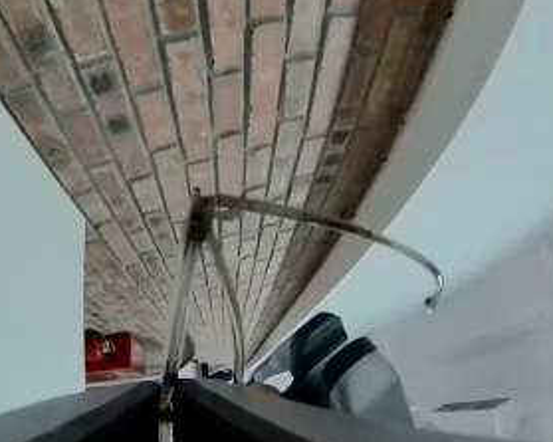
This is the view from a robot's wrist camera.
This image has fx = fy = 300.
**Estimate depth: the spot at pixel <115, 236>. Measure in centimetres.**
The spot at pixel <115, 236> sits about 66.0cm away.

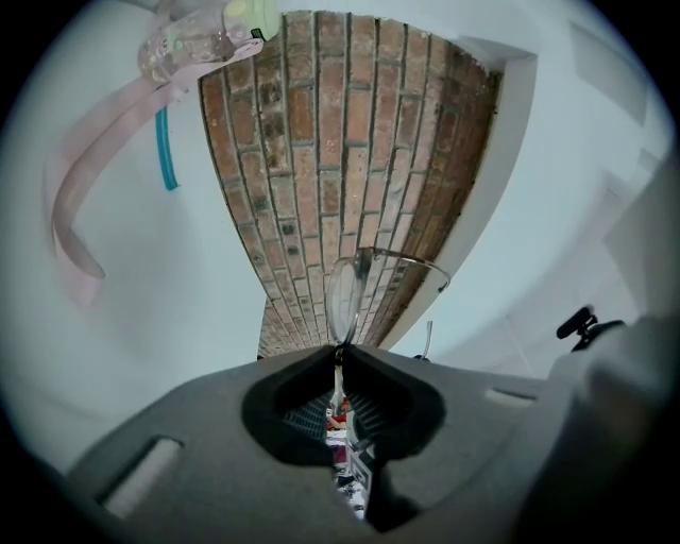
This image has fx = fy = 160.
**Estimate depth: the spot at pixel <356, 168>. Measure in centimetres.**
The spot at pixel <356, 168> sits about 34.2cm away.

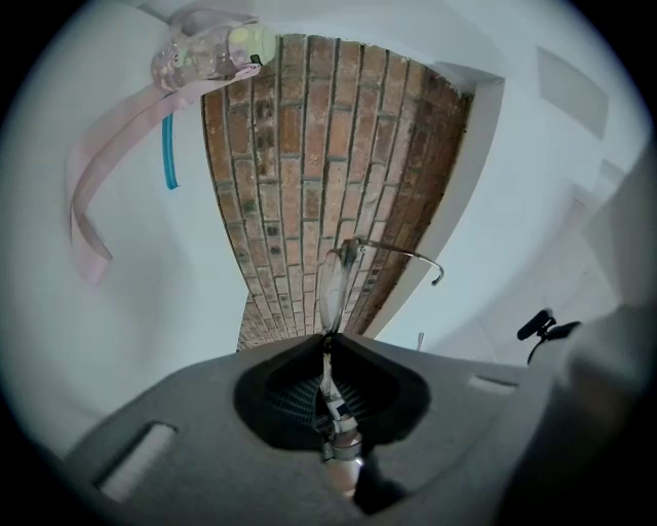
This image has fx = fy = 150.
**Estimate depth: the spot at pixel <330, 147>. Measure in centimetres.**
The spot at pixel <330, 147> sits about 32.9cm away.

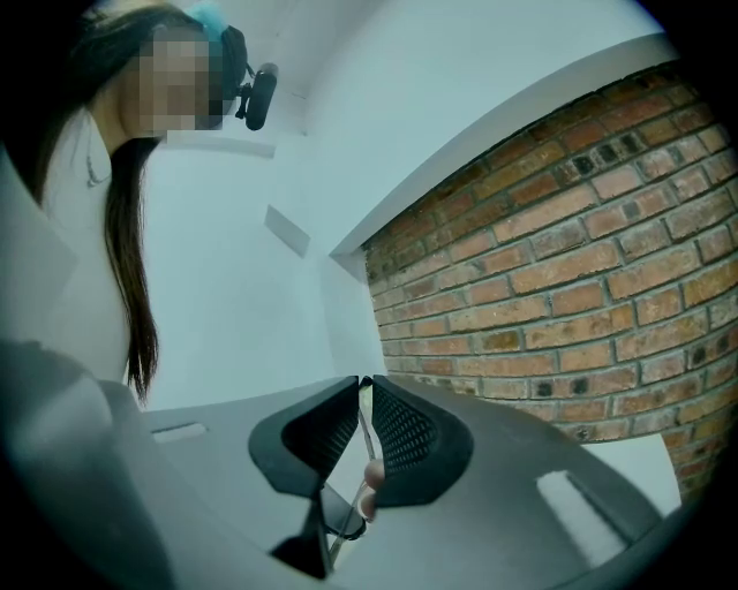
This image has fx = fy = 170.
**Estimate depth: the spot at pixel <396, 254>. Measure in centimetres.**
The spot at pixel <396, 254> sits about 59.4cm away.

